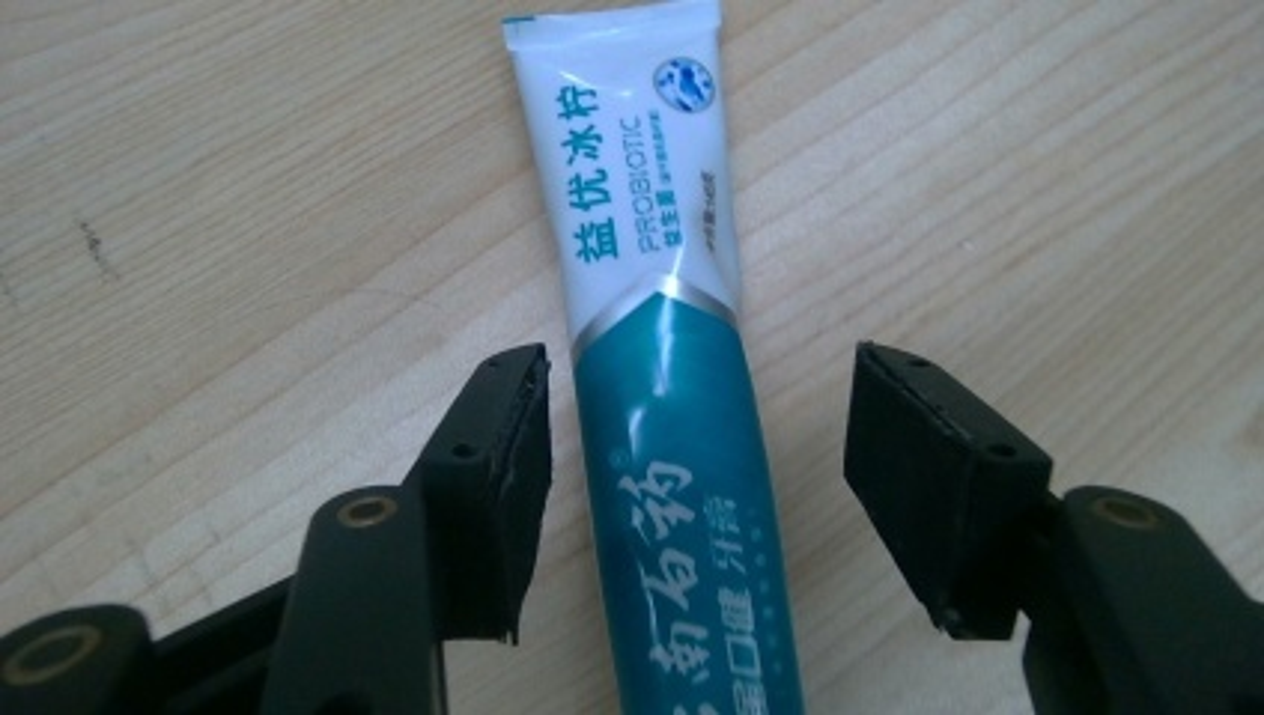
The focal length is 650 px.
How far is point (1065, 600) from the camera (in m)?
0.063
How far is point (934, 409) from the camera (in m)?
0.078
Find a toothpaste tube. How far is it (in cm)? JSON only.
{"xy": [615, 67], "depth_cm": 12.9}
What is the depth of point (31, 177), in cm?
14.5
